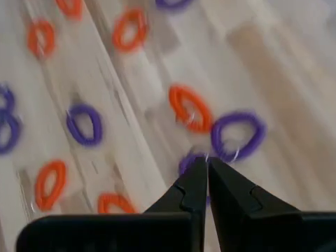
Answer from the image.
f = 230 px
<question>Is the orange coil at [190, 108] more than 3 inches wide, edge to edge?
1. Yes
2. No</question>
<answer>2</answer>
<question>How far is the purple coil at [238, 136] from me, looking through this camera?
1. 16.6 inches
2. 9.0 inches</question>
<answer>2</answer>
<question>How far apart, point to point, are the purple coil at [238, 136] and the orange coil at [190, 108]?
1. 11.8 inches
2. 6.9 inches
3. 2.4 inches
4. 4.0 inches</question>
<answer>3</answer>
